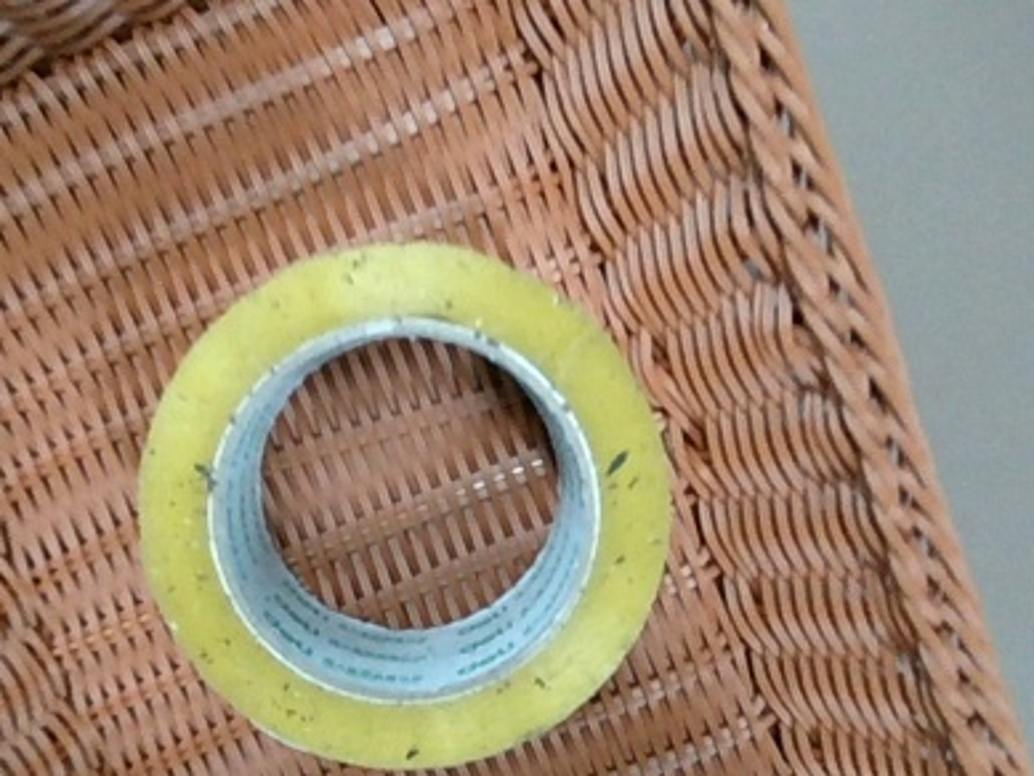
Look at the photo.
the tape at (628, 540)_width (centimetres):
11.2
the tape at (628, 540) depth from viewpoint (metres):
0.218
